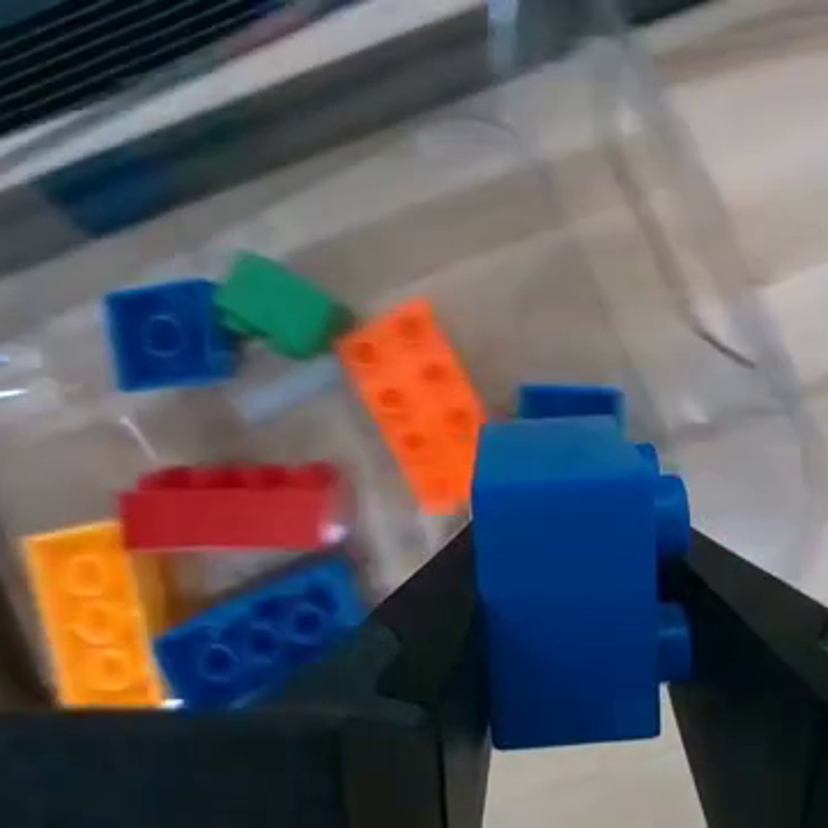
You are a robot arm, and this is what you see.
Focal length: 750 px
Input: In a 1x2 grid whose cells are indexed by decreasing x, which cell contains the chunky green plastic brick at (272,307), column 0 or column 1? Answer in JSON.
Output: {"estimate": "column 1"}
Input: To move the view from the blue brick at (233,654) over to the small blue block at (543,401), should the camera pan right or left? Answer in JSON.
Output: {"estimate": "right"}
Input: To slide the small blue block at (543,401) horizontally in the image until it touches the blue brick at (233,654), which way does the small blue block at (543,401) move, right or left? Answer in JSON.
Output: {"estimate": "left"}
